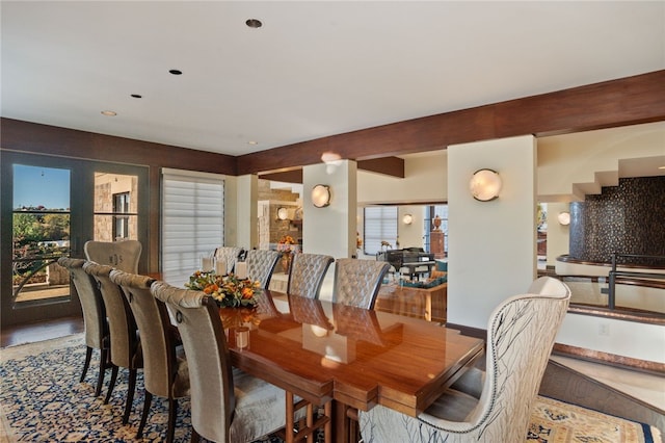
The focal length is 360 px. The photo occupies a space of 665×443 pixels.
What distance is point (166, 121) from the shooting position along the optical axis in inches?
168

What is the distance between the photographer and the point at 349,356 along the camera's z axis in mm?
1661

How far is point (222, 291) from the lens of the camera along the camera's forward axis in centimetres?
253

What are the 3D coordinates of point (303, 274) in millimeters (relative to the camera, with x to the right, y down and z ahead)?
(-253, 465, 3193)

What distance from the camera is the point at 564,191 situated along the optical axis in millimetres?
5102

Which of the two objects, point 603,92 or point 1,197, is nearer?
point 603,92

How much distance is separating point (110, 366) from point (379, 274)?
7.52 ft

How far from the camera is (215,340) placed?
1634 mm

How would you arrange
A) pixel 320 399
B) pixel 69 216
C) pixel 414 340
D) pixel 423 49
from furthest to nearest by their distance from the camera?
pixel 69 216 → pixel 423 49 → pixel 414 340 → pixel 320 399

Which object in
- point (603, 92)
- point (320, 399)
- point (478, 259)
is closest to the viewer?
point (320, 399)

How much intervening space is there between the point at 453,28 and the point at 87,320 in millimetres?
3432

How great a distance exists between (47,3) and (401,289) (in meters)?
4.42

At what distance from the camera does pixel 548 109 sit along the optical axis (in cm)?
328

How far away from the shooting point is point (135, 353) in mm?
2445

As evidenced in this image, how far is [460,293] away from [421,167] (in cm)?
350

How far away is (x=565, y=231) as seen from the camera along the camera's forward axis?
8398 mm

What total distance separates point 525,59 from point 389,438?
262 cm

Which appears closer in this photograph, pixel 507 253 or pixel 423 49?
pixel 423 49

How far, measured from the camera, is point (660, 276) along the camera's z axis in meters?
3.72

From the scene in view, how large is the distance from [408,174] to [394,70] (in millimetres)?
4322

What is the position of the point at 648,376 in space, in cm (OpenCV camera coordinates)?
(274, 135, 312)

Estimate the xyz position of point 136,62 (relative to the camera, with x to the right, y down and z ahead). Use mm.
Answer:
(-1464, -1184, 2691)

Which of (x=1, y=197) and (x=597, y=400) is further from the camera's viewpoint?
(x=1, y=197)
